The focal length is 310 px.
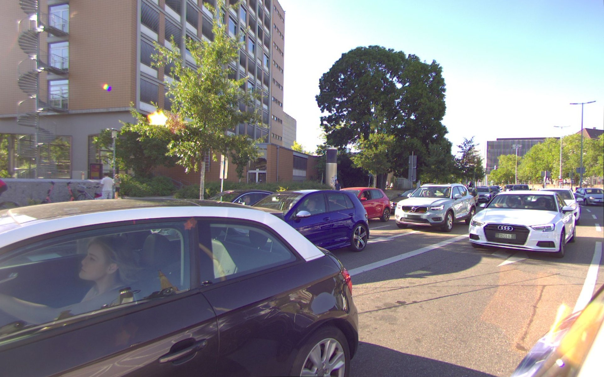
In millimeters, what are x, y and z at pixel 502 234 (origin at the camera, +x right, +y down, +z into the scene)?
(4515, 1056, 6906)

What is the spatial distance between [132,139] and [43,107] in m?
9.87

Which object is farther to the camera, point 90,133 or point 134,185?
point 90,133

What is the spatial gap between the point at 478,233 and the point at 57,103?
40196 millimetres

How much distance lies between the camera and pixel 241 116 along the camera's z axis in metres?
11.1

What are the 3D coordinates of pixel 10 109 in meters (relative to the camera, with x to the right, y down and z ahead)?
(-30.11, -7.61, 32.74)

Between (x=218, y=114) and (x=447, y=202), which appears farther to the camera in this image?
(x=218, y=114)

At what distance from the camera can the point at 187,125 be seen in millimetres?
9768

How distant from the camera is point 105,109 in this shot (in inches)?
1152

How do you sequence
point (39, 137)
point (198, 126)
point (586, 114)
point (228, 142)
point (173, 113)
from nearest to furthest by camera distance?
point (173, 113) < point (198, 126) < point (228, 142) < point (39, 137) < point (586, 114)

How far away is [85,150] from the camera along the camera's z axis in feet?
100

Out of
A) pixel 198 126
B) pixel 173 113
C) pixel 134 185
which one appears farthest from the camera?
pixel 134 185

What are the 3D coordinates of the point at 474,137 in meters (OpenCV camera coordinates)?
(20.99, -5.47, 37.09)

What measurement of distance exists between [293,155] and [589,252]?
31.4m

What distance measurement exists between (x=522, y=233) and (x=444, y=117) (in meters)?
33.3

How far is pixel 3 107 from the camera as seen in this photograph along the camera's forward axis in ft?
108

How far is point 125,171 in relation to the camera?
30.5 m

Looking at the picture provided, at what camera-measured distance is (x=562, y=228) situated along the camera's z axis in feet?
21.2

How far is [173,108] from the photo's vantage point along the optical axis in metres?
9.26

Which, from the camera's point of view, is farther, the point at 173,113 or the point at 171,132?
the point at 171,132

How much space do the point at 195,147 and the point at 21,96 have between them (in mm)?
33513

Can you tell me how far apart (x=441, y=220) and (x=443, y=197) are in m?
0.85

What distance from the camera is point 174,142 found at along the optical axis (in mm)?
11121
